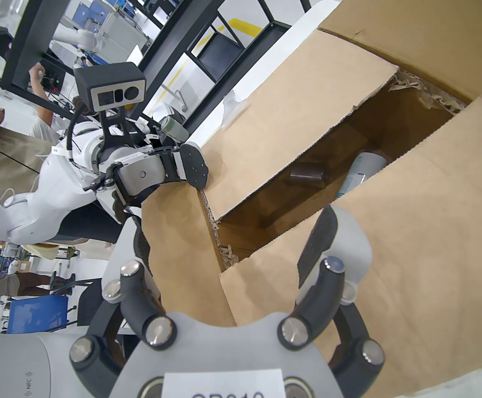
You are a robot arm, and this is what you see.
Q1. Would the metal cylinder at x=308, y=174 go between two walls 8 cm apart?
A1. Yep

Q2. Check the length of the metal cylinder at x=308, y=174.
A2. Around 5.8 cm

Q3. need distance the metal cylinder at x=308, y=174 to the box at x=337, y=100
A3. Around 14.0 cm

